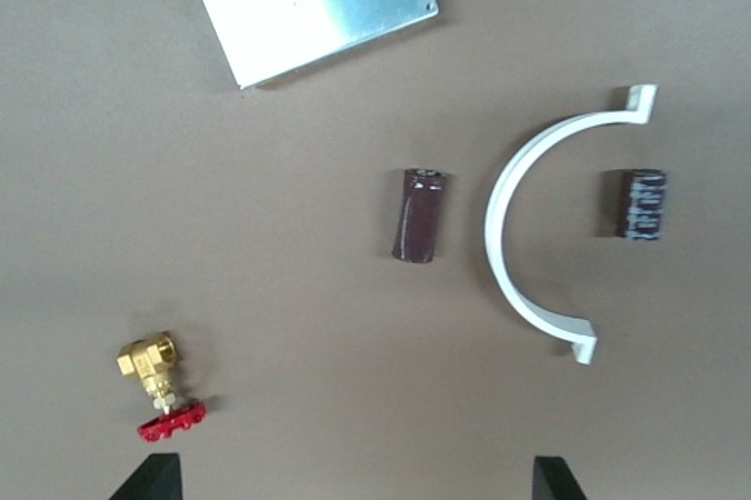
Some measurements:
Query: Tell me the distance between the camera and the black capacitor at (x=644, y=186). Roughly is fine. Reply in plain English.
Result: About 395 mm.
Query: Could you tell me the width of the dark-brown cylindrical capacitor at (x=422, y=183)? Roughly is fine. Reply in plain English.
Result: That'd be about 26 mm.
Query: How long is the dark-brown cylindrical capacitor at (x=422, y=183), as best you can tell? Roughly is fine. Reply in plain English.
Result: 64 mm, roughly.
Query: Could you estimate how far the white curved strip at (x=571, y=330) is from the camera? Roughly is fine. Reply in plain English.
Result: 433 mm.
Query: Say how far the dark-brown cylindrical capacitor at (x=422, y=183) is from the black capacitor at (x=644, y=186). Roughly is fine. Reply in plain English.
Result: The distance is about 147 mm.
